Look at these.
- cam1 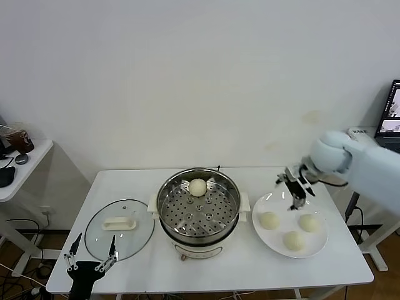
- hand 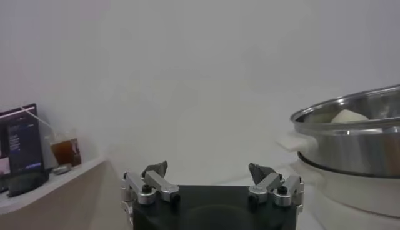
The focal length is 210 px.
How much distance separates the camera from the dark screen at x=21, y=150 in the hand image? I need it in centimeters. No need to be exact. Approximately 75 cm.
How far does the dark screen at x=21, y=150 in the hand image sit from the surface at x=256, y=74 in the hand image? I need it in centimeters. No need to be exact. Approximately 89 cm.
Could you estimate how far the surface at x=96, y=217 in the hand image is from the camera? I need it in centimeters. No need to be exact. Approximately 79 cm.
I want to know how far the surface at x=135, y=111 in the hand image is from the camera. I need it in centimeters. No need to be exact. Approximately 74 cm.
